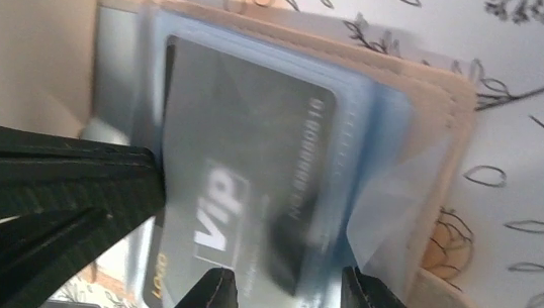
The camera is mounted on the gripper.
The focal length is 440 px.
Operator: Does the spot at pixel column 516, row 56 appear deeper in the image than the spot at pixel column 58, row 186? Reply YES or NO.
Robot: NO
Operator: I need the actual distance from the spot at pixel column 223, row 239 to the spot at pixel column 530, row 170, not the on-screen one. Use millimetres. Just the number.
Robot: 71
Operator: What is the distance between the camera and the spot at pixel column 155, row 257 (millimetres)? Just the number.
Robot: 136
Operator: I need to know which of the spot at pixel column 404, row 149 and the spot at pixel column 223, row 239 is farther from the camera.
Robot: spot at pixel column 223, row 239
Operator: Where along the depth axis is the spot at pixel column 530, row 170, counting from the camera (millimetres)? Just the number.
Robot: 76
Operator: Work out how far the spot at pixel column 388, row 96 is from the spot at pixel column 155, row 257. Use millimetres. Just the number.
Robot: 89
